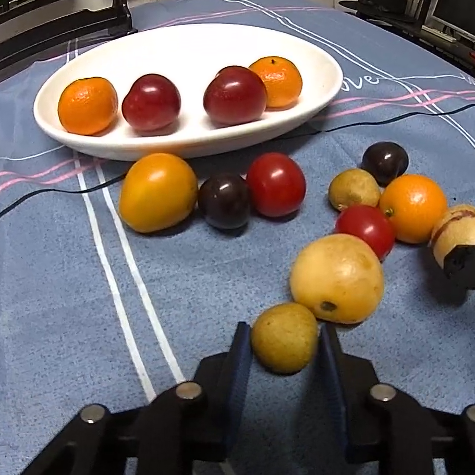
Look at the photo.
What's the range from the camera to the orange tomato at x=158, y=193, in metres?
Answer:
0.136
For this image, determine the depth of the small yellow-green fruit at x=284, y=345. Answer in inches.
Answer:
4.2
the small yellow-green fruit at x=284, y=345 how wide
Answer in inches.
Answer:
0.9
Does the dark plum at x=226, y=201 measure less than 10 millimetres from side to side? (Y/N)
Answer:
N
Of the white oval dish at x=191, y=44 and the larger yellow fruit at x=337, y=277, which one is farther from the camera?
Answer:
white oval dish
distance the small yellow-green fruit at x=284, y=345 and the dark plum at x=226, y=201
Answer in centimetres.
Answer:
7.1
